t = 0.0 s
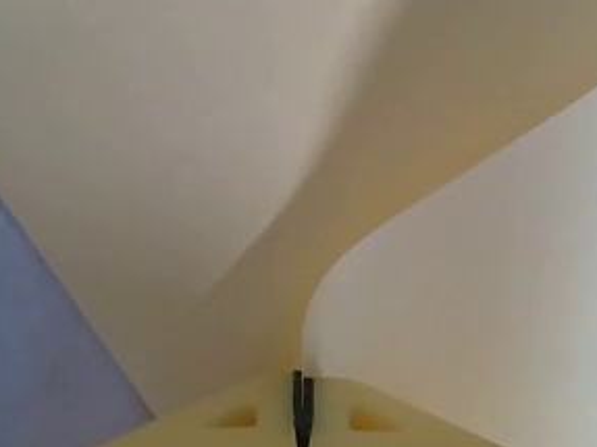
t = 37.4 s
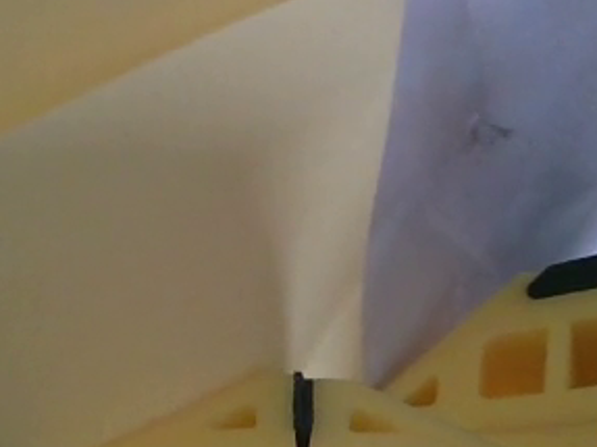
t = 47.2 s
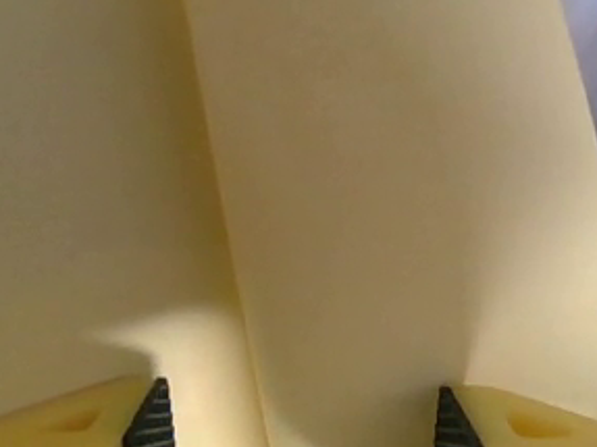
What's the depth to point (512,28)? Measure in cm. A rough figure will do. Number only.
9
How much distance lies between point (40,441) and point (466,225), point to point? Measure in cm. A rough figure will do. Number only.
5
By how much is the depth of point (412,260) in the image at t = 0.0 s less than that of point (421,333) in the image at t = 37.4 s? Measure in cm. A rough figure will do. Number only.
2
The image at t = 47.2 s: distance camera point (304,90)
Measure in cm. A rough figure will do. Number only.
8
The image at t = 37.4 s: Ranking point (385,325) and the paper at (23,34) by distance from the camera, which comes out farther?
point (385,325)
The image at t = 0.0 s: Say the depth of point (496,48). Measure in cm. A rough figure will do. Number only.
11
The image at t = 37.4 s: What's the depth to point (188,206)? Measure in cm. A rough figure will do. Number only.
8
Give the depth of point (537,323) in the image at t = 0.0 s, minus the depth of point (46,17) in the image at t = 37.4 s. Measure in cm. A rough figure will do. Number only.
5
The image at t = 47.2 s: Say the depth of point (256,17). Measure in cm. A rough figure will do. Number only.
8
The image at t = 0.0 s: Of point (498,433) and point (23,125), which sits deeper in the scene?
point (498,433)
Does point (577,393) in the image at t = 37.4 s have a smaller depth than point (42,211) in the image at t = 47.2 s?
nope
